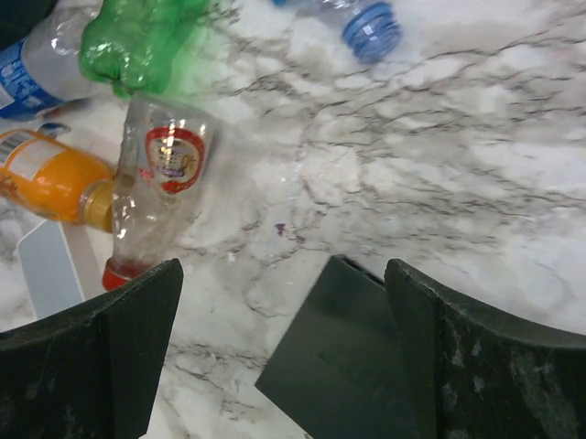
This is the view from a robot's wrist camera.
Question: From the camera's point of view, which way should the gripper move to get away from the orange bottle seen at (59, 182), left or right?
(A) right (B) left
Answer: (A)

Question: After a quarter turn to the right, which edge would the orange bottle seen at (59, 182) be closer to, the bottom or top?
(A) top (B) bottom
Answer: (A)

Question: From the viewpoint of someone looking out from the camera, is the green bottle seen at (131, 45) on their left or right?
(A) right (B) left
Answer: (B)

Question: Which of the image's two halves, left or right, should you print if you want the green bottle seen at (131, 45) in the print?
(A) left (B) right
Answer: (A)

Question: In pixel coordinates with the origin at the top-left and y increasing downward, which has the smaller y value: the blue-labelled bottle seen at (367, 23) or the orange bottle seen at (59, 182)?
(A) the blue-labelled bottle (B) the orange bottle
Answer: (A)

